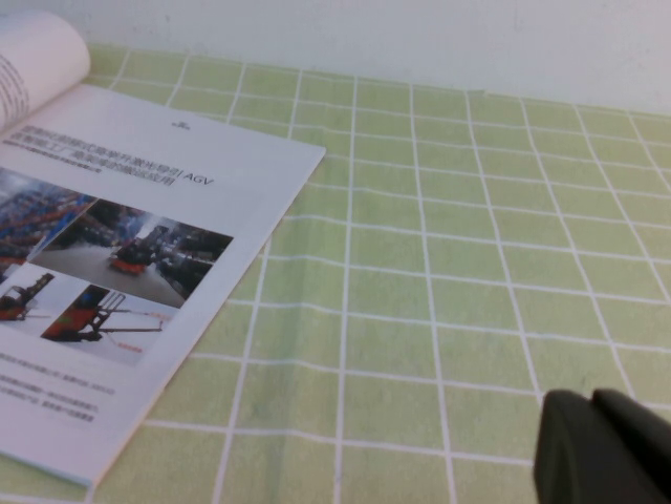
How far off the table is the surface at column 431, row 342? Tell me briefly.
It's 0 millimeters up.

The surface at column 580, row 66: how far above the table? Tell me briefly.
It's 34 millimeters up.

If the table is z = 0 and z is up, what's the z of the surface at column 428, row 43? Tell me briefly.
Its height is 37 millimeters.

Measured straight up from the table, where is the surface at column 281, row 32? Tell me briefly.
It's 29 millimeters up.

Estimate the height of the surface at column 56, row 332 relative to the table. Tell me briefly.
It's 0 millimeters up.

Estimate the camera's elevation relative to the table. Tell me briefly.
It's 234 millimeters up.

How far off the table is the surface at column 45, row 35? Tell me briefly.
Its height is 46 millimeters.

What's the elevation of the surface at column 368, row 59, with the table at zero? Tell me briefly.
It's 17 millimeters up.

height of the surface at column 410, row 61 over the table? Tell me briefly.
Its height is 20 millimeters.

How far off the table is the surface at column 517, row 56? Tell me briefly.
It's 36 millimeters up.

